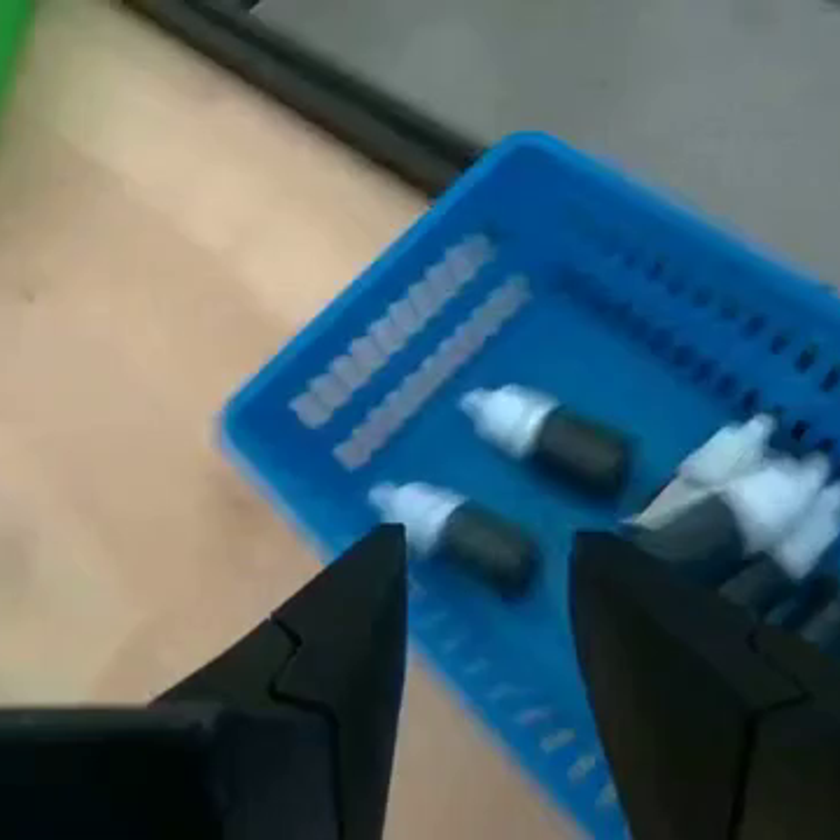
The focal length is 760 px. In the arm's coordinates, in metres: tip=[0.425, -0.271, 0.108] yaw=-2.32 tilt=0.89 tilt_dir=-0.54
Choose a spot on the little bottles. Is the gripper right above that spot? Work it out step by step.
Little bottles: pixel (561, 444)
Going straight down, the gripper lands at: (548, 670)
Error right in the picture ≈ 0.009 m
Error up in the picture ≈ 0.053 m
Picture right, in the arm's axes = (cos(yaw), sin(yaw)) = (cos(-2.32), sin(-2.32)) = (-0.681, -0.732)
Picture up, in the arm's axes = (-sin(yaw), cos(yaw)) = (0.732, -0.681)
Move = error right × picture right + error up × picture up = 0.009 × (-0.681, -0.732) + 0.053 × (0.732, -0.681) = (0.033, -0.043) m
New position = tip + move = (0.425, -0.271) + (0.033, -0.043) = (0.458, -0.314) m
Length of the move = √(0.033² + (-0.043)²) = 0.054 m
Lined up (within 0.02 m)? 0.054 ≥ 0.02, so no
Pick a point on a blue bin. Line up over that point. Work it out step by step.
Blue bin: pixel (360, 351)
Going straight down, the gripper lands at: (548, 670)
Error right in the picture ≈ -0.037 m
Error up in the picture ≈ 0.072 m
Picture right, in the arm's axes = (cos(yaw), sin(yaw)) = (cos(-2.32), sin(-2.32)) = (-0.681, -0.732)
Picture up, in the arm's axes = (-sin(yaw), cos(yaw)) = (0.732, -0.681)
Move = error right × picture right + error up × picture up = -0.037 × (-0.681, -0.732) + 0.072 × (0.732, -0.681) = (0.078, -0.022) m
New position = tip + move = (0.425, -0.271) + (0.078, -0.022) = (0.503, -0.293) m
Length of the move = √(0.078² + (-0.022)²) = 0.081 m
Lined up already (within 0.02 m)? 0.081 ≥ 0.02, so no
